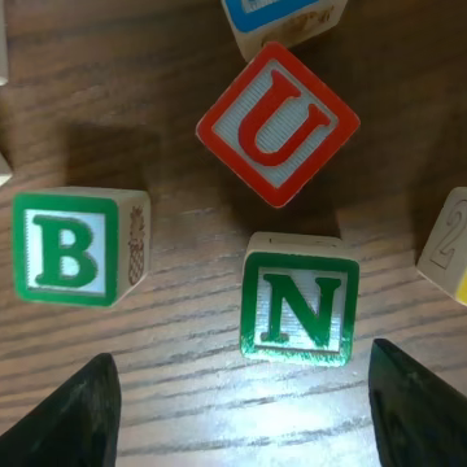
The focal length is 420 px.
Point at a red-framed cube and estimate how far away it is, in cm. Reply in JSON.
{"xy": [278, 123], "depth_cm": 10.4}
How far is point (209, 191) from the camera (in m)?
0.138
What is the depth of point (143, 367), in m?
0.150
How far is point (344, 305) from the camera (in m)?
0.108
